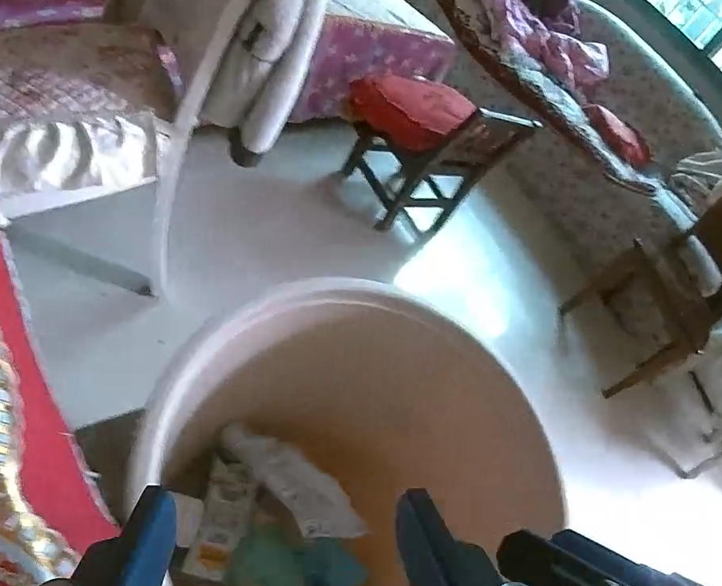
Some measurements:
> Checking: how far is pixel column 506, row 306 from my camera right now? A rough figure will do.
1581 mm
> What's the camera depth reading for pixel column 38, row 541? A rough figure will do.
115 mm
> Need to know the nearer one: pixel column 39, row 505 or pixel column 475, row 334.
Pixel column 39, row 505
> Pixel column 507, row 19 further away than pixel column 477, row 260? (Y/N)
Y
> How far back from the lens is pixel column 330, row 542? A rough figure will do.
396 mm
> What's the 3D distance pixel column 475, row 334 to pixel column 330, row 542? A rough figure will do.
229 mm
